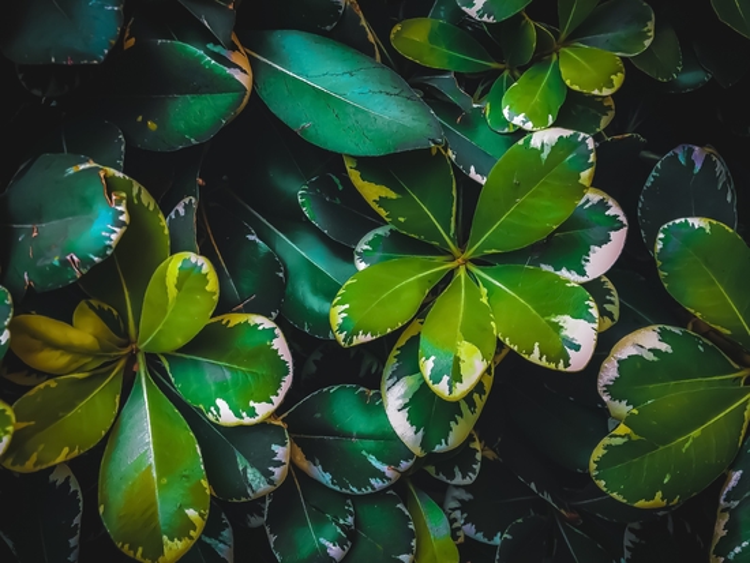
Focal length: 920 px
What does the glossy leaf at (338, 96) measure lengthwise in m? 0.080 m
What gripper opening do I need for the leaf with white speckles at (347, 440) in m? 0.042 m
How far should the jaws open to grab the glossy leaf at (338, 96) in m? 0.038 m
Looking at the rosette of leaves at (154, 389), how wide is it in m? 0.099 m
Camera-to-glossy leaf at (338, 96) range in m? 0.341 m
